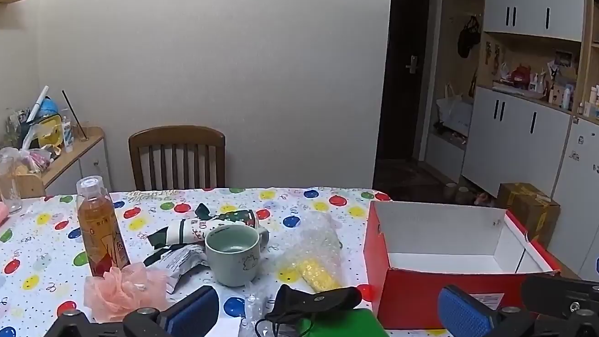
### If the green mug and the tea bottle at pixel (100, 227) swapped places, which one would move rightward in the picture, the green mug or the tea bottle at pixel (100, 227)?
the tea bottle

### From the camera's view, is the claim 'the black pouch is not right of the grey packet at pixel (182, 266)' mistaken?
yes

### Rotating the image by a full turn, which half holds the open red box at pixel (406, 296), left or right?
right

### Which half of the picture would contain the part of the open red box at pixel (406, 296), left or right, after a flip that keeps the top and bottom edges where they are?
left

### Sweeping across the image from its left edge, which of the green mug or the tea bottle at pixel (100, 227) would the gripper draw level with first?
the tea bottle

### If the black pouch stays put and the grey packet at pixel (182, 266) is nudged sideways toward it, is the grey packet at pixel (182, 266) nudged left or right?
right

